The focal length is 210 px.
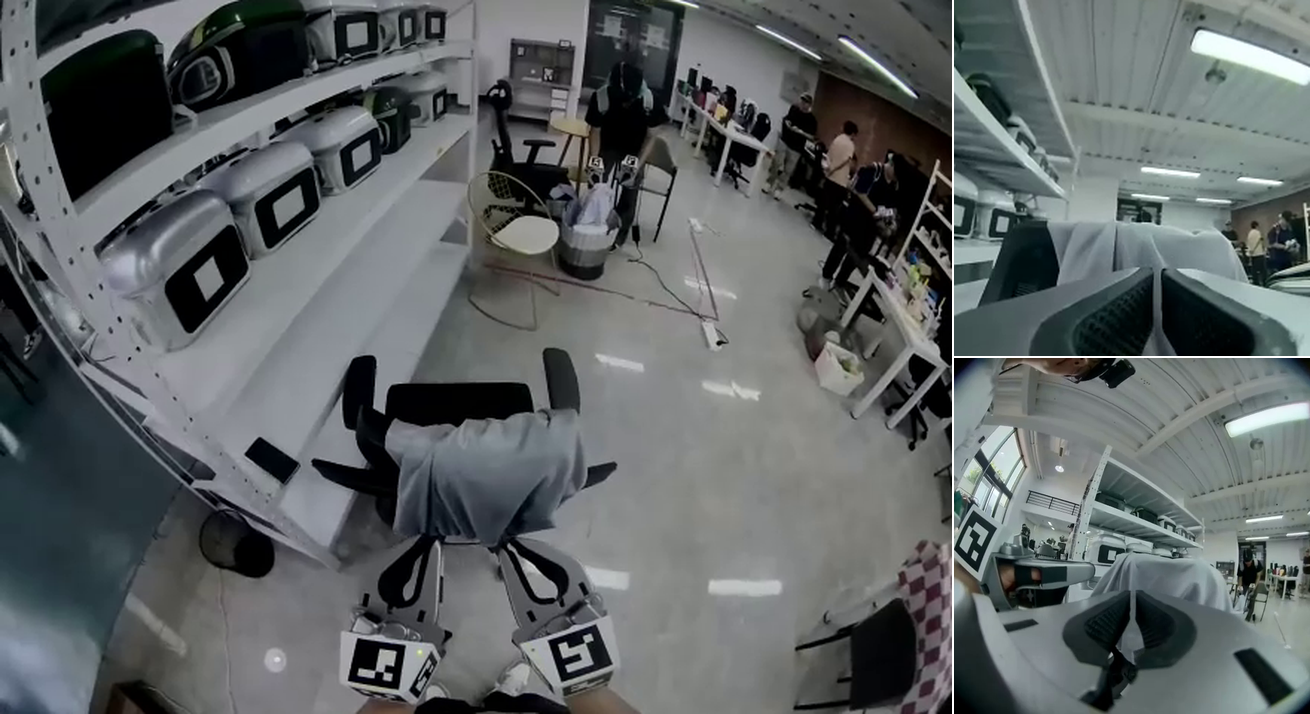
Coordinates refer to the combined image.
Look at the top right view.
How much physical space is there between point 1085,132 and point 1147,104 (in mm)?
1409

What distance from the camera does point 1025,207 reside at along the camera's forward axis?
1.40 meters

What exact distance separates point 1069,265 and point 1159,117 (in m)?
3.05

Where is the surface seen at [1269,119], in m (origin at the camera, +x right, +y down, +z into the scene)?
(2.016, -0.860, 2.683)

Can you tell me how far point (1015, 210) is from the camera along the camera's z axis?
3.926 ft

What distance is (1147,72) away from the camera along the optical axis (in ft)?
7.30

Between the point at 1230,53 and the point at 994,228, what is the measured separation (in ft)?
6.31

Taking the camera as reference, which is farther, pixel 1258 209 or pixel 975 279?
pixel 1258 209

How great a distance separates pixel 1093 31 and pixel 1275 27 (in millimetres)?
1592

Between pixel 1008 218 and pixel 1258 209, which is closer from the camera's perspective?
pixel 1008 218

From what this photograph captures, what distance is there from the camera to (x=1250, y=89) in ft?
7.22

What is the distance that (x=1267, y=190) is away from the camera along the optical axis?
13.768 feet

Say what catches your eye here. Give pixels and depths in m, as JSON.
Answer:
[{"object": "garment", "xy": [1146, 247], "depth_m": 0.174}]

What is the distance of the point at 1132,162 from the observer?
4575 millimetres

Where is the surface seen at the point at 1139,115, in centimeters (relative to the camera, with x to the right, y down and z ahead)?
(9.4, -89.2, 299.0)

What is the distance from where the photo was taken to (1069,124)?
3.53 m

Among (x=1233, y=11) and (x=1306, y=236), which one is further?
(x=1306, y=236)

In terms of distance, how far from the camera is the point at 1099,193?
527.7cm
